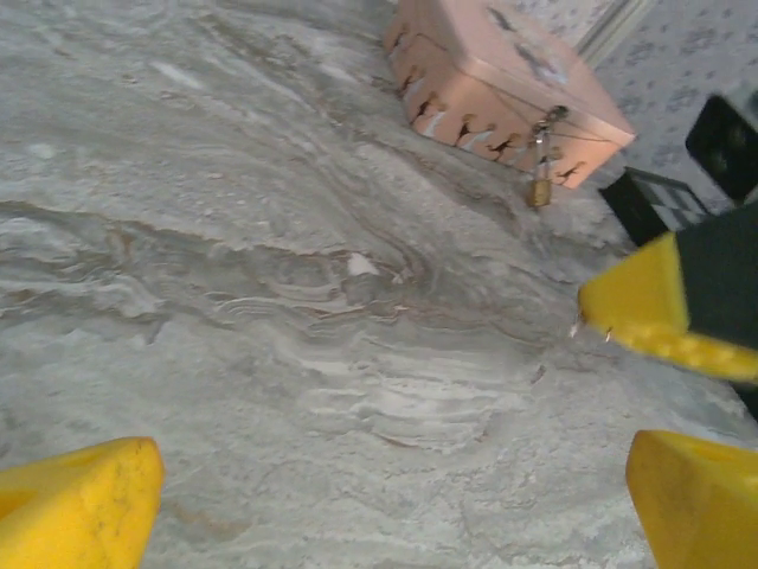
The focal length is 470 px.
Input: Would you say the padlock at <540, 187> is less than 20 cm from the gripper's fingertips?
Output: No.
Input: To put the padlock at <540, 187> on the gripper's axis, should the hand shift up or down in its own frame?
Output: Down.
